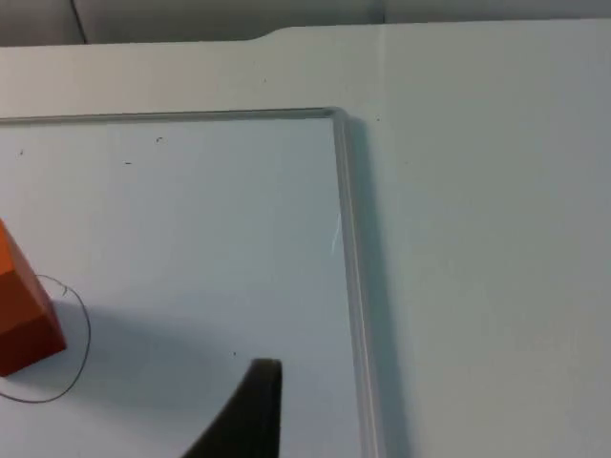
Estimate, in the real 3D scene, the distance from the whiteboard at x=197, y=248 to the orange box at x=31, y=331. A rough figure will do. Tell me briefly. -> The distance of the whiteboard at x=197, y=248 from the orange box at x=31, y=331 is about 145 mm.
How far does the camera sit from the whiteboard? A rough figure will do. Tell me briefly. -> The distance between the lens and the whiteboard is 491 mm.
